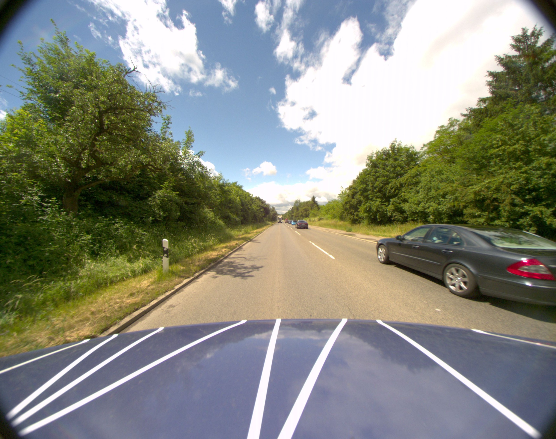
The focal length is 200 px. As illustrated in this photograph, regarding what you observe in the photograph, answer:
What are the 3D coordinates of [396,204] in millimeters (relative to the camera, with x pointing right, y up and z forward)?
(11924, 1696, 19747)

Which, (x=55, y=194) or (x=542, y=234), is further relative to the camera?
(x=542, y=234)

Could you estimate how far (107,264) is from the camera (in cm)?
678

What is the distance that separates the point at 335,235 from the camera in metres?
20.9

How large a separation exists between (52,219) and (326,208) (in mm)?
69146

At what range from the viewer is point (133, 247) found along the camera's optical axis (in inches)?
310

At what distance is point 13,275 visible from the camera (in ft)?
15.1

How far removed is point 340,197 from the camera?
40.3 meters

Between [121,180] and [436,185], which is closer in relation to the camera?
[121,180]

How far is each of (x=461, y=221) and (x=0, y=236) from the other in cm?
2035

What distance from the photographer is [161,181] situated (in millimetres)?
12237

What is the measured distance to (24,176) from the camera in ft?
26.1

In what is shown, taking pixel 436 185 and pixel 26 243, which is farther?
pixel 436 185

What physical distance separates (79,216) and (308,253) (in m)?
9.51

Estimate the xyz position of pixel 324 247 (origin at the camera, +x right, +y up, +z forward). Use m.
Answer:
(2.61, -1.47, 11.30)

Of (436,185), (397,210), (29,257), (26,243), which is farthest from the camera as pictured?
(397,210)

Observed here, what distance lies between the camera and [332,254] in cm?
899

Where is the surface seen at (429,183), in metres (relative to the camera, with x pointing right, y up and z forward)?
(13.68, 3.47, 17.77)

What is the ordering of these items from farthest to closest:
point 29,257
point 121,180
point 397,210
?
point 397,210 → point 121,180 → point 29,257

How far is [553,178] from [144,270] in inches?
703

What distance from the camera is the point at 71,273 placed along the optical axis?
5257mm

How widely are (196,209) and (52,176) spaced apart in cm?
814

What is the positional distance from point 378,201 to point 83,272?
23.6 metres
